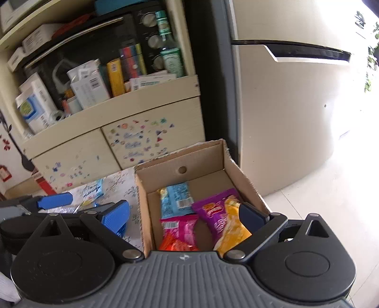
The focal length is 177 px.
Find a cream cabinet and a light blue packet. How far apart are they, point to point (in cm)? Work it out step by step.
Cream cabinet: pixel (118, 133), depth ≈ 43.6 cm
Light blue packet: pixel (176, 198), depth ≈ 34.6 cm
Gap across the image ≈ 21.5 cm
Depth gap = 43.6 - 34.6 = 9.0 cm
Distance = sqrt(gap across the image^2 + depth gap^2) = sqrt(21.5^2 + 9.0^2) = 23.3 cm
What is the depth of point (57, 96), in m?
0.40
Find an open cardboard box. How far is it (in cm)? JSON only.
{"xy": [227, 161], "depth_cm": 36.9}
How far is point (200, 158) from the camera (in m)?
0.37
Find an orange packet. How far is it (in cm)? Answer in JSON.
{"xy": [233, 231], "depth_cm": 20.9}
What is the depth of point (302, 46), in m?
0.30
